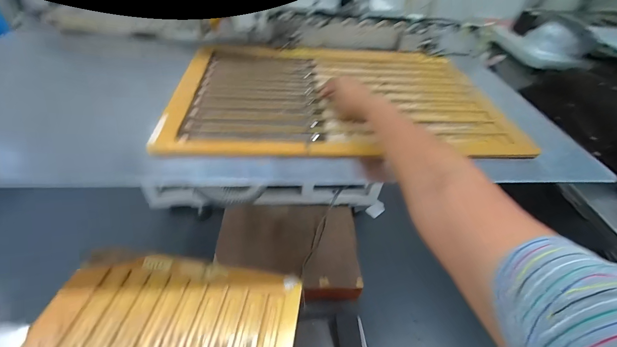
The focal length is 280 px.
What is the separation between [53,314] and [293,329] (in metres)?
0.424

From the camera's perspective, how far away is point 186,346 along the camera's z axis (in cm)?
48.5

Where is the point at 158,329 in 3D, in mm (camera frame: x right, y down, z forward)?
(-266, 278, 499)

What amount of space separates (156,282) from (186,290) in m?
0.062

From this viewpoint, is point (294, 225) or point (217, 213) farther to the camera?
point (217, 213)

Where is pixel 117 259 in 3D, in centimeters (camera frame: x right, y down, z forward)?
(-39.4, 17.7, 58.1)

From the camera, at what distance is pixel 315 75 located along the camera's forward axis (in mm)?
685

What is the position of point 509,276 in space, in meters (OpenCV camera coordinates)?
(0.147, 0.075, 0.205)

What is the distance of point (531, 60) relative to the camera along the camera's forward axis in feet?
5.682

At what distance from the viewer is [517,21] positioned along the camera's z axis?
1720 millimetres

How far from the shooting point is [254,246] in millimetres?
1173

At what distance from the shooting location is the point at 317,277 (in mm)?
1086

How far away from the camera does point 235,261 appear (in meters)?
1.093

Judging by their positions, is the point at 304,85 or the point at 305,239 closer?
the point at 304,85

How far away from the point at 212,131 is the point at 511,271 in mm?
457

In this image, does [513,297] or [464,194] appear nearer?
[513,297]

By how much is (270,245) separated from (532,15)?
191.9cm

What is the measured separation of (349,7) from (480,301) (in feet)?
4.121

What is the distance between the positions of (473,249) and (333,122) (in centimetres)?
36.1

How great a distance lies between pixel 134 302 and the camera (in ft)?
1.728

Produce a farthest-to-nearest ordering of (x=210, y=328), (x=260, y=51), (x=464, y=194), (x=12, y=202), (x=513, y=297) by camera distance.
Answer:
1. (x=12, y=202)
2. (x=260, y=51)
3. (x=210, y=328)
4. (x=464, y=194)
5. (x=513, y=297)

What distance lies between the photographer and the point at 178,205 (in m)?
1.319

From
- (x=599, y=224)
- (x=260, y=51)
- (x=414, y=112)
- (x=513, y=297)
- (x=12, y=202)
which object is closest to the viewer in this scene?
(x=513, y=297)
